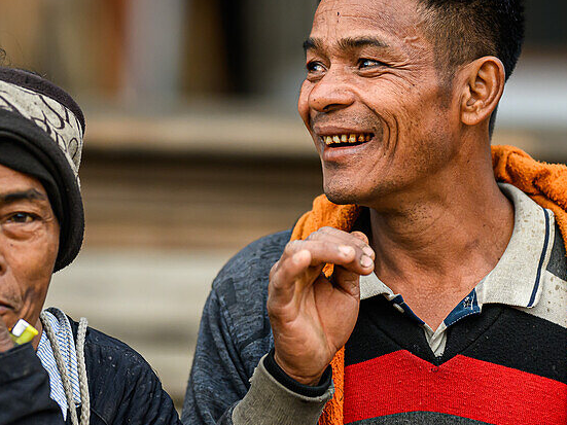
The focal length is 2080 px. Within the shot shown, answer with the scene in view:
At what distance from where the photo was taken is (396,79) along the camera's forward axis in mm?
4709

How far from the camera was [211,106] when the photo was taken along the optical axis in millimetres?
9739

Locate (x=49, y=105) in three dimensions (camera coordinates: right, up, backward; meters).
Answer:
(-0.45, 0.21, -4.04)

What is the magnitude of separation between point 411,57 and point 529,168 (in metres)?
0.67

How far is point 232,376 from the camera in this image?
4.81 m

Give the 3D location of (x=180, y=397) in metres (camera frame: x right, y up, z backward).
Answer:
(-0.45, -0.81, -9.06)

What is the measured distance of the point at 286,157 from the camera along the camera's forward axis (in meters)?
9.25

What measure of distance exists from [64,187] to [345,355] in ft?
3.34

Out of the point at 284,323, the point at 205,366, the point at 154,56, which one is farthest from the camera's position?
the point at 154,56

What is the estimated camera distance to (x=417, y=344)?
15.3 ft

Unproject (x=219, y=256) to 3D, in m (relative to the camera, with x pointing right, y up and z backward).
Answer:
(-0.29, -0.20, -9.41)

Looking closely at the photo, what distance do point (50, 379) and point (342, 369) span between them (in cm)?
74

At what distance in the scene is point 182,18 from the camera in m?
10.3

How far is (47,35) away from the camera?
9800 mm

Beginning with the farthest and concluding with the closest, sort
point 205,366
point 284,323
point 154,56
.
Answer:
point 154,56
point 205,366
point 284,323

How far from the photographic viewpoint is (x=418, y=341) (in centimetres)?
467

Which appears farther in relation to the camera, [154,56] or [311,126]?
[154,56]

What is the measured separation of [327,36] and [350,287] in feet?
2.27

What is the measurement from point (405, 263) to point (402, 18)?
605 mm

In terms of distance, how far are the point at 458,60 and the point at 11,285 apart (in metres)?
1.47

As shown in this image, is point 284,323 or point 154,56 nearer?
point 284,323

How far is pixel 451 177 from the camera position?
4928 mm
